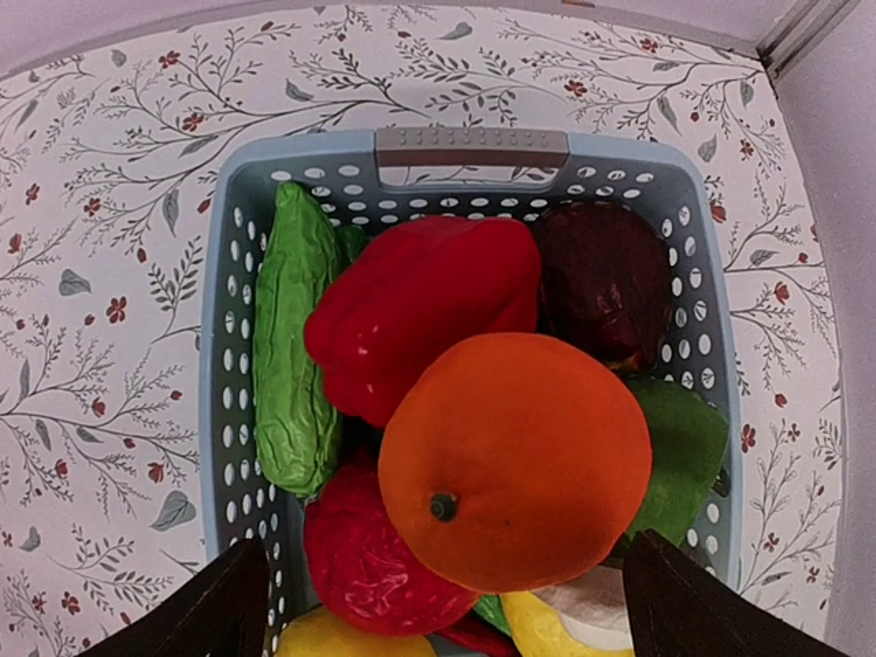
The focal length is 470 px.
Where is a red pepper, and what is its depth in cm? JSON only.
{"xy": [440, 281], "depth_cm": 15.3}
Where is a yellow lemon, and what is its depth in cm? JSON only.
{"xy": [318, 633], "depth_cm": 16.2}
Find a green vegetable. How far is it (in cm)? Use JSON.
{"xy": [296, 420], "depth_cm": 17.4}
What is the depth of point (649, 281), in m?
0.183
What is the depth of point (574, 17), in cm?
30.0
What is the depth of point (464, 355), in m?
0.115
